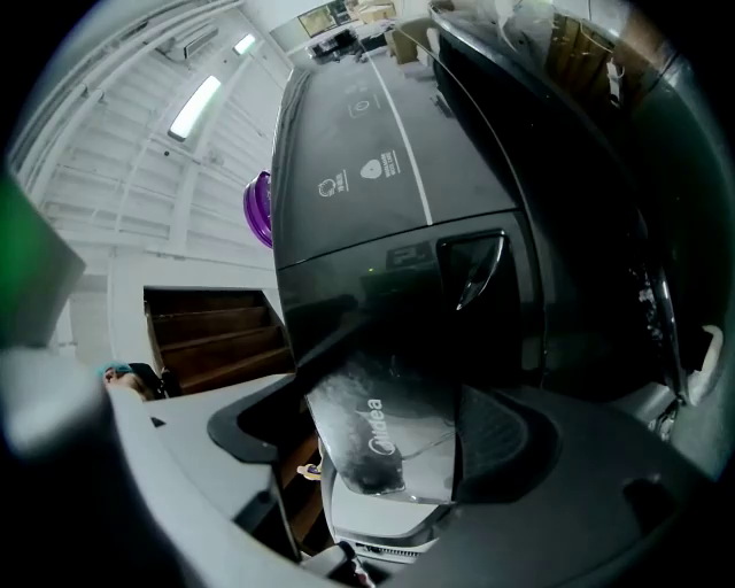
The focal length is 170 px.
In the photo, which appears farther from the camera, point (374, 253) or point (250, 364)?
point (250, 364)

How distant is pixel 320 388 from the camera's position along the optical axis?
0.287 feet

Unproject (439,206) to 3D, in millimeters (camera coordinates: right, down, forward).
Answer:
(30, -38, 69)

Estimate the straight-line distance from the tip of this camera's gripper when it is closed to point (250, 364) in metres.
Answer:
1.544

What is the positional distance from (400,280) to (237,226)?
2462mm

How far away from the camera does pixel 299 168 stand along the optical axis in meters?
0.085

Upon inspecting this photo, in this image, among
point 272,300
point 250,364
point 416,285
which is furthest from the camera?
point 272,300

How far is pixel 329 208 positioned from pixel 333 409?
108 mm

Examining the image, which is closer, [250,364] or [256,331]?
[250,364]

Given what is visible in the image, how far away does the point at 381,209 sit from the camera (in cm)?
7.1

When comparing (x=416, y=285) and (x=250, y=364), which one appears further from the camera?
(x=250, y=364)

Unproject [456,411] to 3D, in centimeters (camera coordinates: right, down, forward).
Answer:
(3.8, 5.4, 6.5)

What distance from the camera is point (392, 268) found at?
6.9cm

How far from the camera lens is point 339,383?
0.275ft

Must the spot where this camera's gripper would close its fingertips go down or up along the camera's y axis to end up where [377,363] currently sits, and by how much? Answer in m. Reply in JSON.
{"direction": "up", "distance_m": 0.021}

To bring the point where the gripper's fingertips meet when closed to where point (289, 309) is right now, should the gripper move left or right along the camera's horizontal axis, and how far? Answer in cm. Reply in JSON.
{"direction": "left", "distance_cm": 3.8}

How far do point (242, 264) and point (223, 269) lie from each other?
0.236m

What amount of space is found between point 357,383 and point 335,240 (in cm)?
6.9

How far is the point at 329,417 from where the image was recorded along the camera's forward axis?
0.089 m

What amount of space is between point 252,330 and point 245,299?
439 mm

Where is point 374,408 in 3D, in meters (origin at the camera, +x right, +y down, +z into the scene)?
(0.002, 0.059, 0.078)

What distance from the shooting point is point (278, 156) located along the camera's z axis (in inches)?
3.61

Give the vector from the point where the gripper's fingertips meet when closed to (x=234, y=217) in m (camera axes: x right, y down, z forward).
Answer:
(-1.644, -0.954, 1.587)

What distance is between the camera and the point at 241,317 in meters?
1.472

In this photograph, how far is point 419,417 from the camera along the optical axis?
7.1cm

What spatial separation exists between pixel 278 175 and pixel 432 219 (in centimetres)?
10.1

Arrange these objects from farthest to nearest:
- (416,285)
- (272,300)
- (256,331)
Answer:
(272,300) > (256,331) > (416,285)
